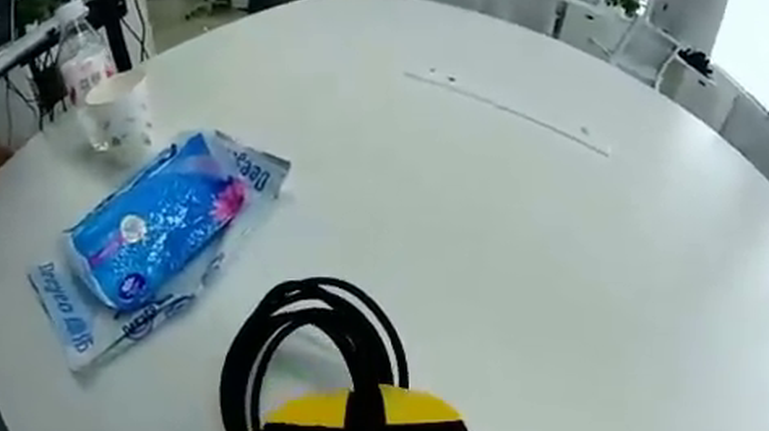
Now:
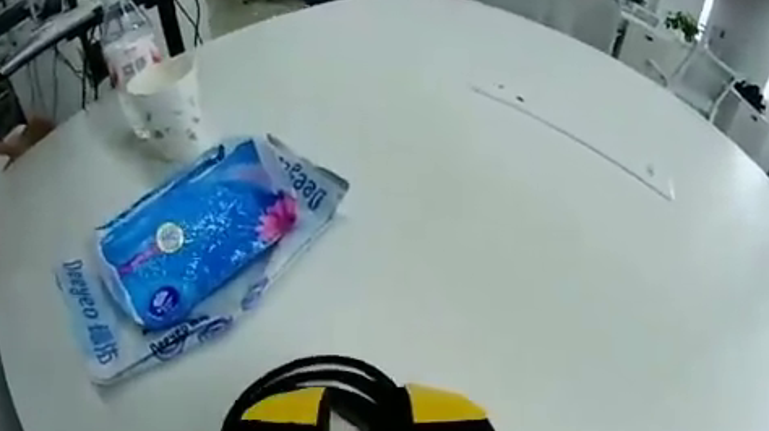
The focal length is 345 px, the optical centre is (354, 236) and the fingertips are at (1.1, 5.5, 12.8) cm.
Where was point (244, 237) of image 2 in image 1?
[199, 221]
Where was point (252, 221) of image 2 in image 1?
[206, 206]
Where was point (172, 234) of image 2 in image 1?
[135, 225]
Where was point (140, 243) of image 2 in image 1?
[106, 235]
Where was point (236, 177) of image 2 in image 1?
[189, 168]
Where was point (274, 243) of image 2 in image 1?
[227, 223]
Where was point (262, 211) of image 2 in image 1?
[214, 197]
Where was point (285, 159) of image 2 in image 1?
[232, 150]
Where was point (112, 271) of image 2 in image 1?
[84, 262]
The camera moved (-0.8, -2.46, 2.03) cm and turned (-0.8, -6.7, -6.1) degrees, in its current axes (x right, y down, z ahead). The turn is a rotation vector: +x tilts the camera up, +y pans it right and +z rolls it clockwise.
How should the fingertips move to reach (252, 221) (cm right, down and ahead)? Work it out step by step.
Same point in image 1: (206, 206)
Lens distortion: too large to triangulate
Depth ≈ 22.4 cm
Right of the camera ≈ -6.8 cm
Down from the camera ≈ -1.0 cm
From the fingertips = (right, down, depth) - fingertips = (-6.8, -1.0, 22.4) - (1.1, 5.5, 12.8) = (-7.9, -6.5, 9.6) cm
Between the fingers? no
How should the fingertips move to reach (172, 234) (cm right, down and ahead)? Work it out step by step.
Same point in image 1: (135, 225)
Lens distortion: too large to triangulate
Depth ≈ 20.0 cm
Right of the camera ≈ -11.7 cm
Down from the camera ≈ -0.1 cm
From the fingertips = (right, down, depth) - fingertips = (-11.7, -0.1, 20.0) - (1.1, 5.5, 12.8) = (-12.8, -5.6, 7.2) cm
Between the fingers? no
